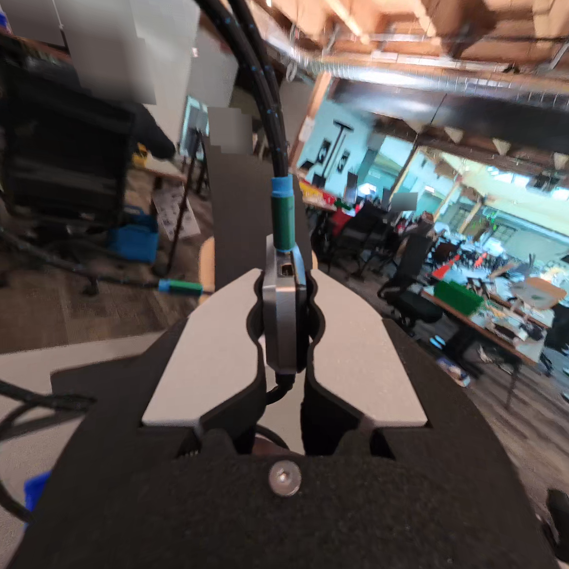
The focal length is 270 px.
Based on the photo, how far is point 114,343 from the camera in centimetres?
59.6

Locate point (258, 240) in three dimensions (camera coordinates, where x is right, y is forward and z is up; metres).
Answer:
(-0.057, 0.599, 0.096)

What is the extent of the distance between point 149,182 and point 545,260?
692.8 centimetres

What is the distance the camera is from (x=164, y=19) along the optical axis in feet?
16.30

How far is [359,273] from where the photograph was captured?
3.78 m

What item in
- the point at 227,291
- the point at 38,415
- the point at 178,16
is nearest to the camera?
the point at 227,291

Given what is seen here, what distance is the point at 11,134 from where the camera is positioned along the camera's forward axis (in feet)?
3.99

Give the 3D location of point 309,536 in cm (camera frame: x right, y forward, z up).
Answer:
(0.4, 4.1, -4.0)

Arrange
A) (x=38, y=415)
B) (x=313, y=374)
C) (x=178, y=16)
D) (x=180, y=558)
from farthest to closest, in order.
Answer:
(x=178, y=16) → (x=38, y=415) → (x=313, y=374) → (x=180, y=558)

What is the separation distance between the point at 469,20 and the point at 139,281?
503.8 cm

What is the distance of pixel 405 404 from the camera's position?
2.53 inches

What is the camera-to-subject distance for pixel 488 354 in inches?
118.50

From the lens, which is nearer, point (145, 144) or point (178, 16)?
point (145, 144)

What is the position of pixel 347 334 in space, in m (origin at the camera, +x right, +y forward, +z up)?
(0.021, 0.086, -0.017)

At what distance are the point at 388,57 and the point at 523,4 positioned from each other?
1.59m

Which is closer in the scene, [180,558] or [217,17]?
[180,558]

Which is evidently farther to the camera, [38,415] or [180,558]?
[38,415]

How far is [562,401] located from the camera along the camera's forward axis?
106.57 inches

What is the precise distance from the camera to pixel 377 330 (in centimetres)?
8.8

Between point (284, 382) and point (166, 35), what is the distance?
7.10 metres

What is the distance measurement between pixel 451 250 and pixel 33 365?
5785mm

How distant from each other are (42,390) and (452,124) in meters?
5.27

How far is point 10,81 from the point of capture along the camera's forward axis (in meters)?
1.07
